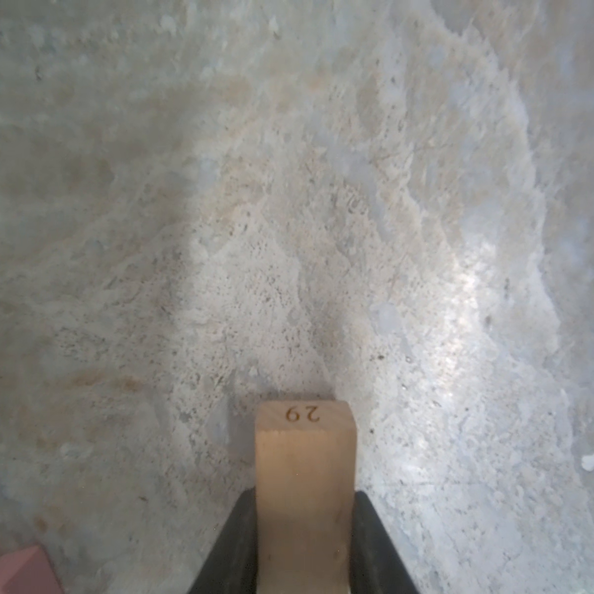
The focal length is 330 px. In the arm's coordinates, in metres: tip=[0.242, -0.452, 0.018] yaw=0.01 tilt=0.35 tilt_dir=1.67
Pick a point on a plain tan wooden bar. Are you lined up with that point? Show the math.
Plain tan wooden bar: at (304, 431)
Where the gripper would land: (296, 508)
Offset right in the image: about 0.002 m
Offset up in the image: about 0.026 m
Image right, in the arm's axes = (cos(yaw), sin(yaw)) = (cos(0.01), sin(0.01)) = (1.000, 0.010)
Image up, in the arm's axes = (-sin(yaw), cos(yaw)) = (-0.010, 1.000)
Move = offset right * image right + offset up * image up = 0.002 * (1.000, 0.010) + 0.026 * (-0.010, 1.000) = (0.002, 0.026) m
New position = tip + move = (0.242, -0.452) + (0.002, 0.026) = (0.244, -0.426) m
Distance to move = sqrt(0.002^2 + 0.026^2) = 0.026 m
Lined up (within 0.02 m)? 0.026 >= 0.02, so no
